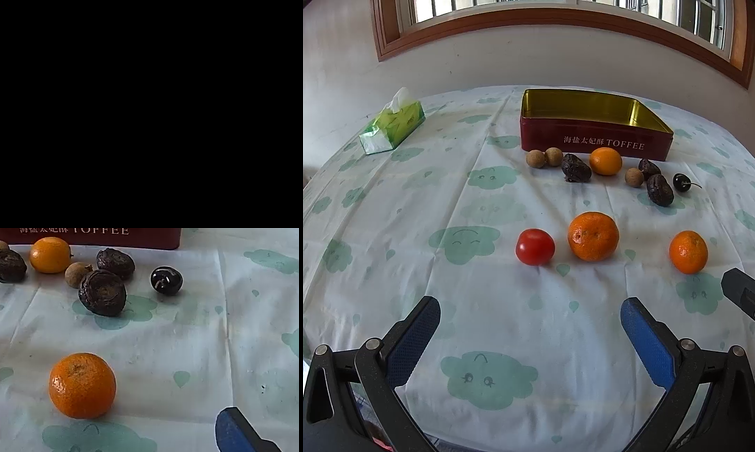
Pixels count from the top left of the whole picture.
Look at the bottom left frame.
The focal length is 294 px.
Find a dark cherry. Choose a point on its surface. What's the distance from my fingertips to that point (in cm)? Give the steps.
Where the fingertips would meet: at (108, 409), depth ≈ 12.9 cm
Dark cherry: at (166, 280), depth ≈ 24.2 cm
Forward = object depth − fingertip depth = 24.2 − 12.9 = 11.3 cm
Right of the fingertips ≈ 5.0 cm
Down from the fingertips ≈ -7.8 cm
Straight-line distance = √(forward² + right² + down²) = √(11.3² + 5.0² + (-7.8)²) = 14.6 cm
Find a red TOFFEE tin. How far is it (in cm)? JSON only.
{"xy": [80, 230], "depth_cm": 29.5}
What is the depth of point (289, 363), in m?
0.20
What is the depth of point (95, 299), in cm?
22.8
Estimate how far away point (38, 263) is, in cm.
26.7
